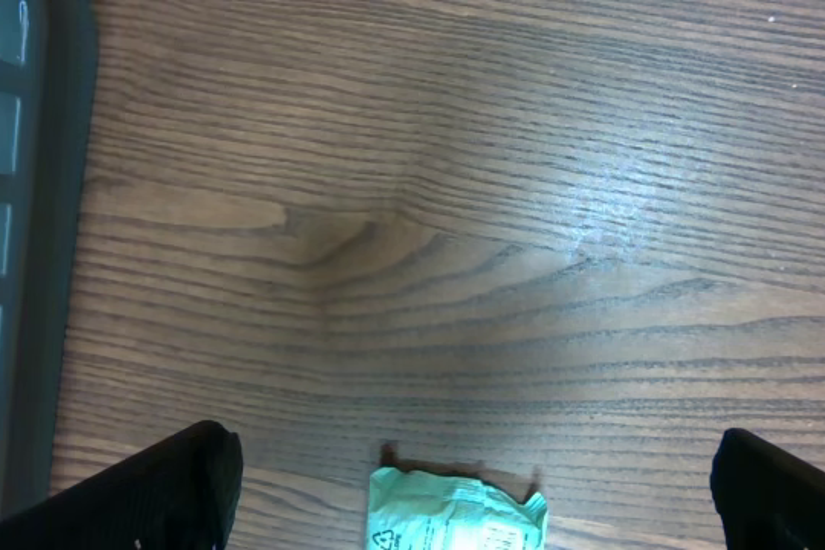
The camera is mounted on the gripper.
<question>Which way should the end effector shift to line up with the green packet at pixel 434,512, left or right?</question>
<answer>Left</answer>
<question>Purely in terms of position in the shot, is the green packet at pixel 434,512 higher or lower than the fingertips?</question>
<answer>Lower</answer>
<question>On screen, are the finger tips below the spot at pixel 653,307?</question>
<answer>Yes</answer>
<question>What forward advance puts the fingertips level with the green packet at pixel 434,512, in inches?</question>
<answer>Approx. 2.9 in</answer>
